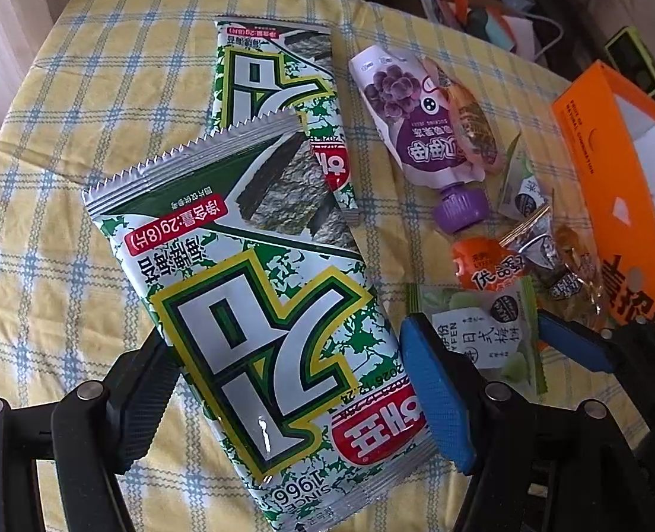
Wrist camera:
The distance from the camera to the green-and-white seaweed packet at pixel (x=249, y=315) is 11 cm.
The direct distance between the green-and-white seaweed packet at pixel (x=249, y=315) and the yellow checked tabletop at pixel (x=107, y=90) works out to 17 cm.
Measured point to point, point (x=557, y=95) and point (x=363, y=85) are 25 cm apart.
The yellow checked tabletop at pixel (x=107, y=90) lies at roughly 17 cm from the camera.
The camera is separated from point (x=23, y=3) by 14 cm.
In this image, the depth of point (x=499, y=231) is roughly 21 cm.
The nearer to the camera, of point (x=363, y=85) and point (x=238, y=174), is point (x=238, y=174).
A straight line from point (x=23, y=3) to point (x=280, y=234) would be 26 cm long.
